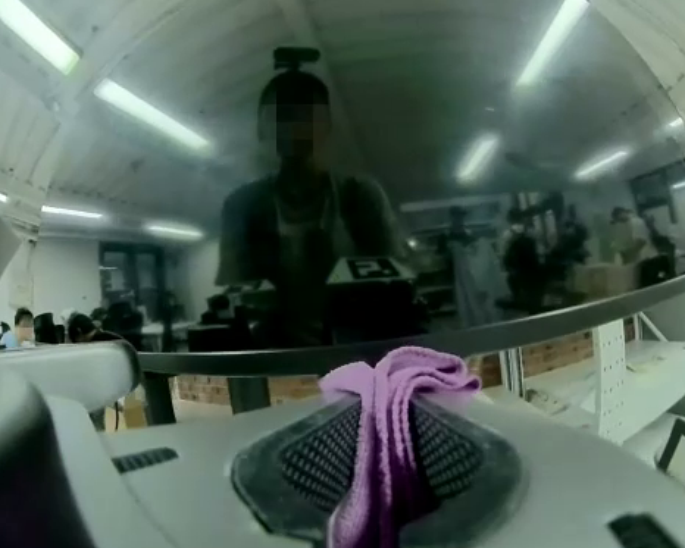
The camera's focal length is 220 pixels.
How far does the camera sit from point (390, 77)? about 148 millimetres
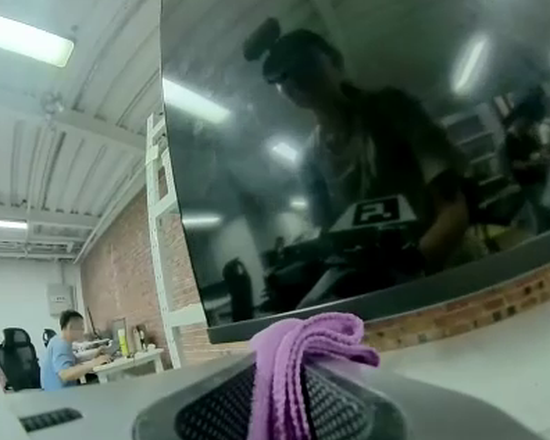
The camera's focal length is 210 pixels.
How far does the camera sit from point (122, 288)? about 2297 millimetres
